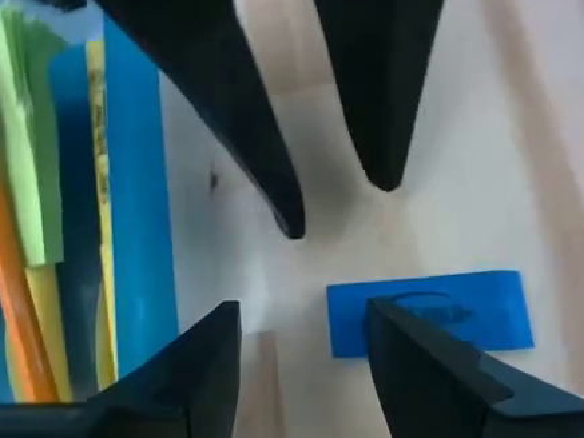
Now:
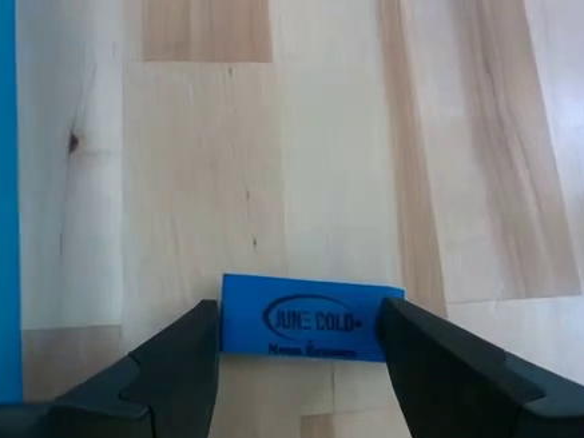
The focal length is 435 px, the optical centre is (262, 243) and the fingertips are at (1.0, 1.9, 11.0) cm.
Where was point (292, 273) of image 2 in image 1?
[428, 270]
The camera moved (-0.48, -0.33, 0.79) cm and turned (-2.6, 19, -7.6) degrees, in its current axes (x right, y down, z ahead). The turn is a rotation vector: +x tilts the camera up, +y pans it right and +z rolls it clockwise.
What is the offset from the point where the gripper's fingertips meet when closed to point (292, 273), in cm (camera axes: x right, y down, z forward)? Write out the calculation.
In image 1: (428, 270)
Lens distortion: small
Corrected for the turn = (428, 270) rotated by (2.6, -19, 7.6) degrees = (273, 260)
Disparity in x = 273 - 292 = -19 px
Pixels from centre = 273 - 262 = 11 px
Depth = (focal length * move right - pixels from centre * move ahead) / disparity = (435 * (-0.48) - 11 * 0.79) / (-19) = (-208.8 - 8.69) / (-19) = -217.49 / (-19) = 11.4 cm
Right of the camera = (x - centre x) * depth / focal length = (292 - 262) * 11.4 / 435 = 0.8 cm
Down from the camera = (y - centre y) * depth / focal length = (273 - 243) * 11.4 / 435 = 0.8 cm
Offset = (right, down, depth) - fingertips = (0.8, 0.8, 11.4) - (1.0, 1.9, 11.0) = (-0.2, -1.1, 0.4) cm
Between the fingers? maybe
